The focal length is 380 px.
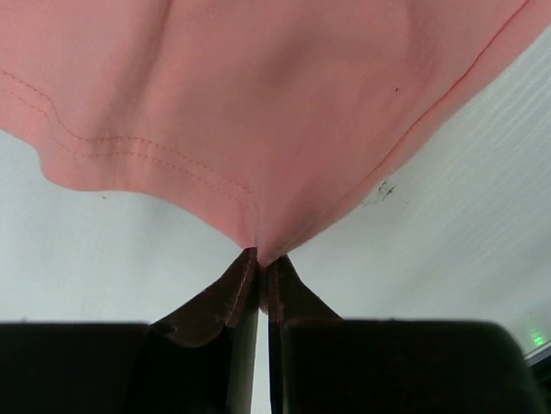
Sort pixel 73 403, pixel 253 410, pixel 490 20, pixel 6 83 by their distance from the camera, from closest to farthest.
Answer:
pixel 73 403
pixel 490 20
pixel 6 83
pixel 253 410

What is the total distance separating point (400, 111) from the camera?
0.130 m

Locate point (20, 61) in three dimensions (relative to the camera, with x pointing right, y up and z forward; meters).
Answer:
(-0.087, 0.050, 0.131)

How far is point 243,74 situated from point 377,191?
2.79 inches

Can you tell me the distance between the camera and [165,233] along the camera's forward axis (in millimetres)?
180

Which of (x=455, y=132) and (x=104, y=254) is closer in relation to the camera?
(x=455, y=132)

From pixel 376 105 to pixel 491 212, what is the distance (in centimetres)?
7.2

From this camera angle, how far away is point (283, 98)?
13.4 cm

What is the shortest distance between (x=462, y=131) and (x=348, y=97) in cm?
4.5

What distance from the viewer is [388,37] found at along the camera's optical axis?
11.9cm

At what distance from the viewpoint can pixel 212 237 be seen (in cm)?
17.8

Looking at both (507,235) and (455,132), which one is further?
(507,235)

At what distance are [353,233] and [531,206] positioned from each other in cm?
7.3

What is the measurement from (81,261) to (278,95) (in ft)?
0.447

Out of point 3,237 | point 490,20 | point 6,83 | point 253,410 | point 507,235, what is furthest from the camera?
point 253,410

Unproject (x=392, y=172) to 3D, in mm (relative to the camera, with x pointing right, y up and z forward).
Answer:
(45, 13, 147)

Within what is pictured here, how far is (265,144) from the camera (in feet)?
0.472

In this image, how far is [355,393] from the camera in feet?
0.118

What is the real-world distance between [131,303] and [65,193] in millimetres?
75

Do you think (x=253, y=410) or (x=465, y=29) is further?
(x=253, y=410)

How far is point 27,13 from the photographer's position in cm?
12.3

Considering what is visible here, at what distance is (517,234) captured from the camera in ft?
0.535

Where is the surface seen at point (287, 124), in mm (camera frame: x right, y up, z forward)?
(4, 30, 139)
